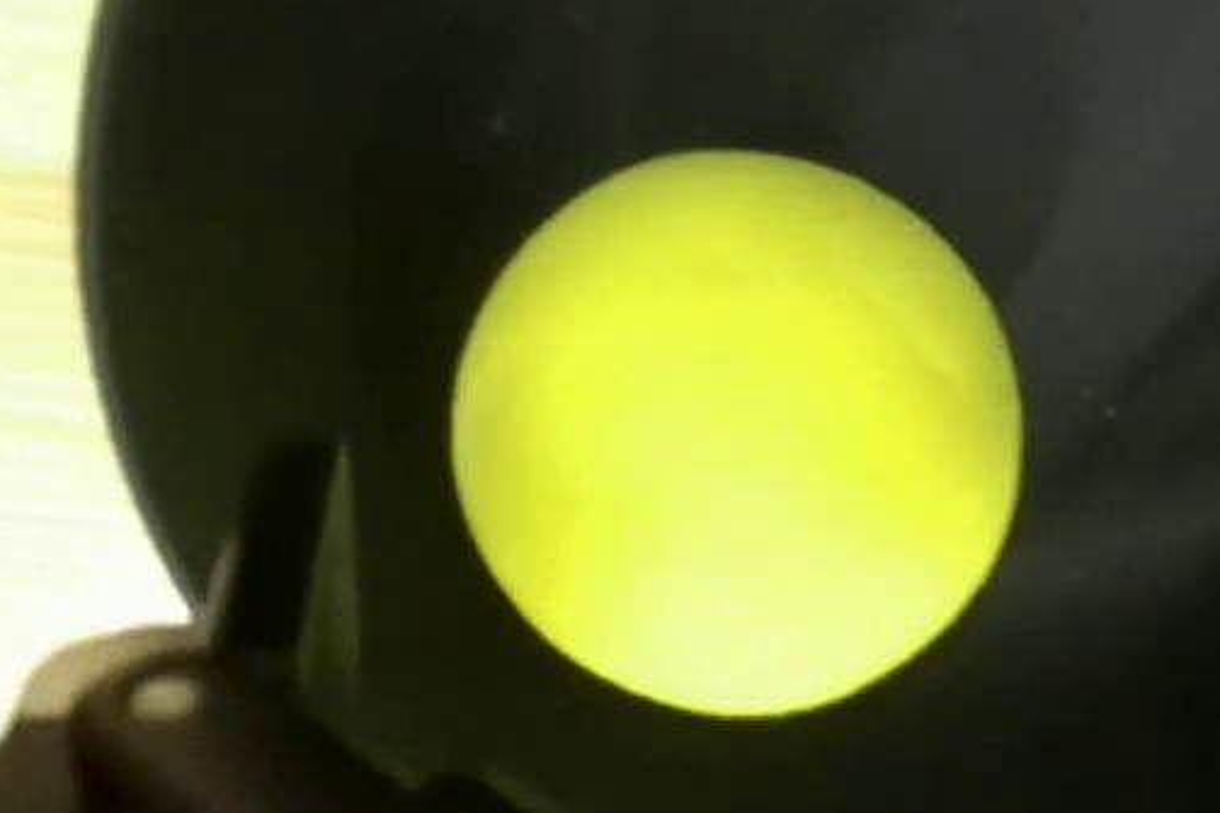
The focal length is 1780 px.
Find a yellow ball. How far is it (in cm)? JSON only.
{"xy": [731, 372], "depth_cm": 15.5}
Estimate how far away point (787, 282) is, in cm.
15.8
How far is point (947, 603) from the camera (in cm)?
16.7
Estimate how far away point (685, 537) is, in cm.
15.6
